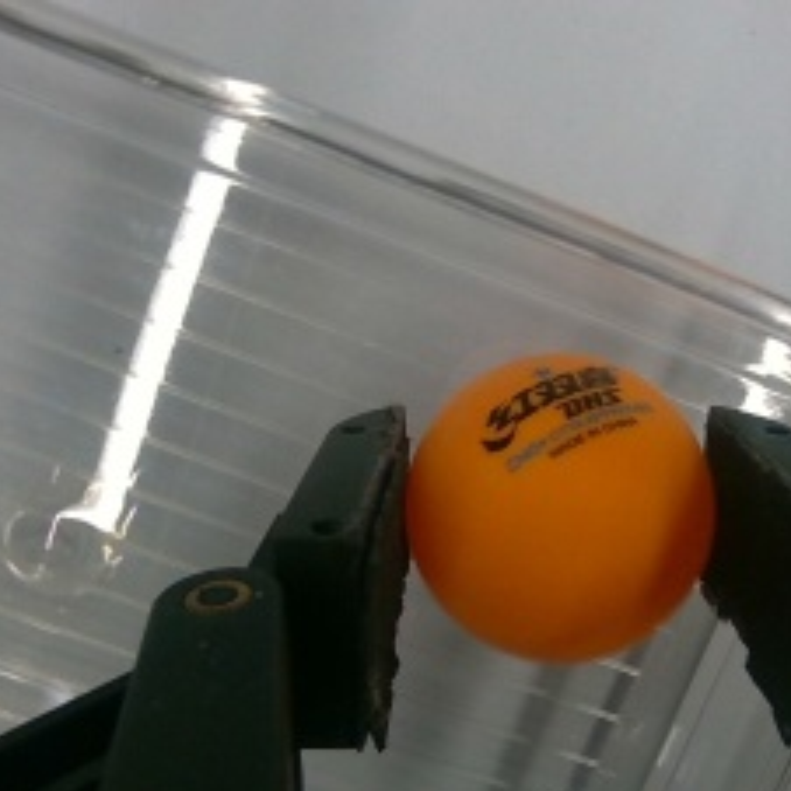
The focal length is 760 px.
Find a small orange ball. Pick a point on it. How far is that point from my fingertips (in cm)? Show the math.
Where the fingertips would meet: pixel (554, 470), depth ≈ 11.4 cm
Small orange ball: pixel (558, 481), depth ≈ 7.6 cm
Forward = object depth − fingertip depth = 7.6 − 11.4 = -3.8 cm
Right of the fingertips ≈ -0.3 cm
Down from the fingertips ≈ -0.1 cm
Total distance = √(forward² + right² + down²) = √((-3.8)² + (-0.3)² + (-0.1)²) = 3.8 cm
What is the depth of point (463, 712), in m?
0.158
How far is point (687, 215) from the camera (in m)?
0.141
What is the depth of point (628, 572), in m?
0.077
